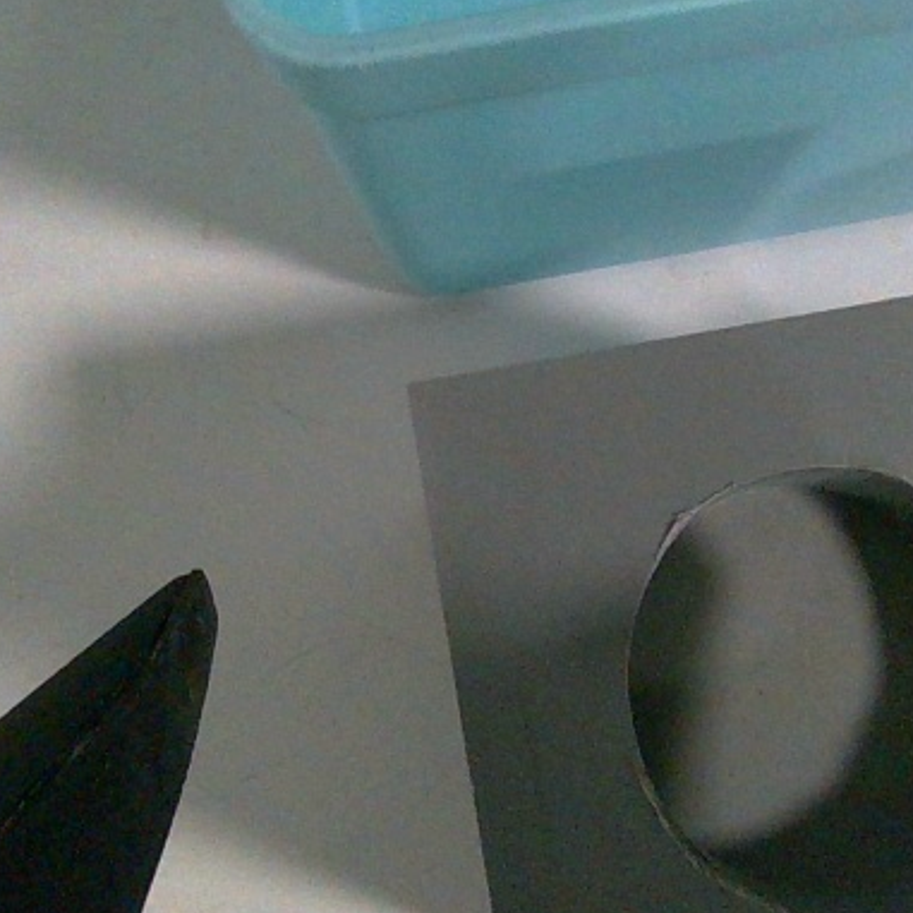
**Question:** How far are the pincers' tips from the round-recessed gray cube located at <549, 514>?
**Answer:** 0.5 inches

